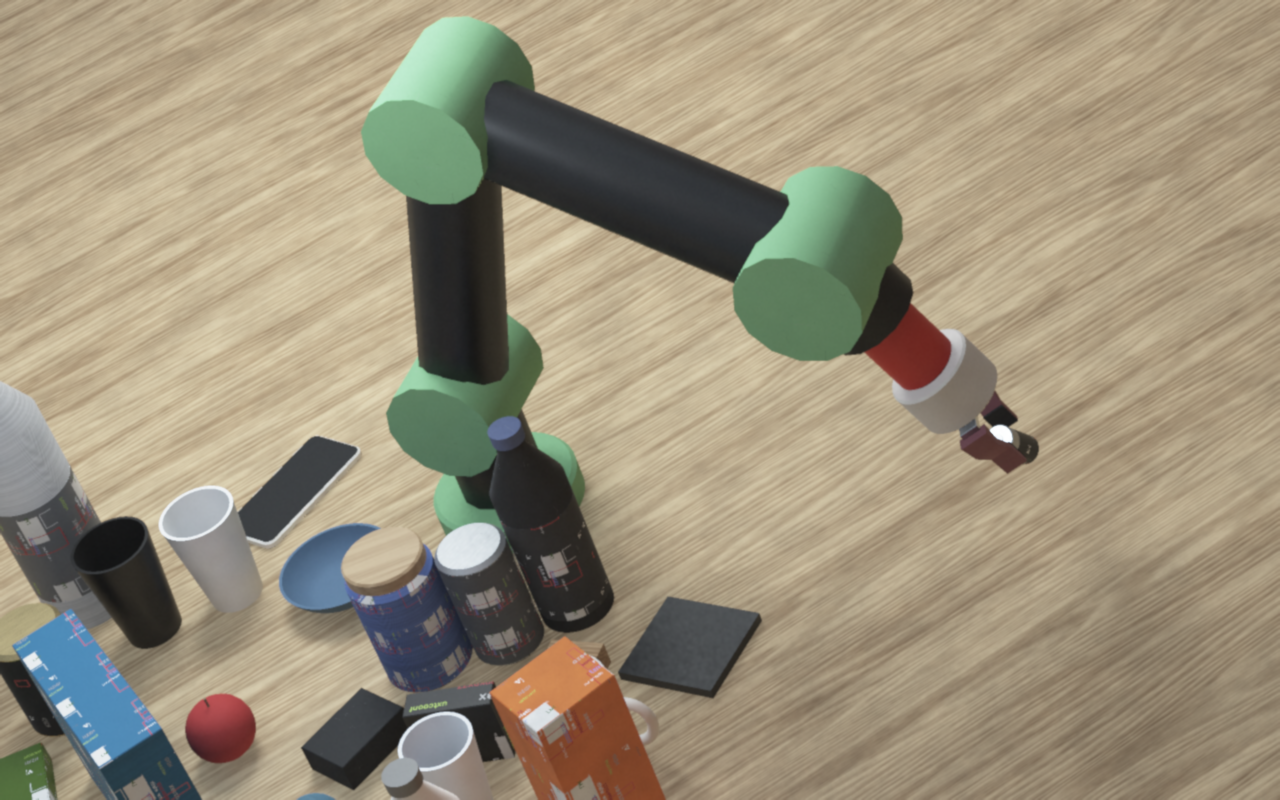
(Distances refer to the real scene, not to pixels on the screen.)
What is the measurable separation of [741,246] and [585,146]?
6.11 inches

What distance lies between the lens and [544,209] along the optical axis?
3.020 meters

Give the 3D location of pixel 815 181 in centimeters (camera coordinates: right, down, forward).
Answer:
(14.2, -17.7, 223.3)

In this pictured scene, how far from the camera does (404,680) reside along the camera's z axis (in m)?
2.468

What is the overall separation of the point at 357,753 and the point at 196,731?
0.516 feet

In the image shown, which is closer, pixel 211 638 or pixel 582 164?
pixel 582 164

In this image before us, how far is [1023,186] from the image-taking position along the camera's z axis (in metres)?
2.804

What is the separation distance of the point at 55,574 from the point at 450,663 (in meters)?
0.433

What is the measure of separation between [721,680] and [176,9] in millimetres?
1608

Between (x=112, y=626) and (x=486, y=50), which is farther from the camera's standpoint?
(x=112, y=626)

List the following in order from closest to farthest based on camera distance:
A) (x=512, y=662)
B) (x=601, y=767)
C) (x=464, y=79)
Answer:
(x=601, y=767) → (x=464, y=79) → (x=512, y=662)

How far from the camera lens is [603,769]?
2133mm

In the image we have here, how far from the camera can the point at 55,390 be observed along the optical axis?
302.2 cm

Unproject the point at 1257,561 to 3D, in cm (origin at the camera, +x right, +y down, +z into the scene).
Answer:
(51.6, 13.5, 231.2)

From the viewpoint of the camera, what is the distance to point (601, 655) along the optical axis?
2.425m

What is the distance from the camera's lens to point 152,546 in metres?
2.594

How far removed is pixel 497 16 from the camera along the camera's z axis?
11.063 ft
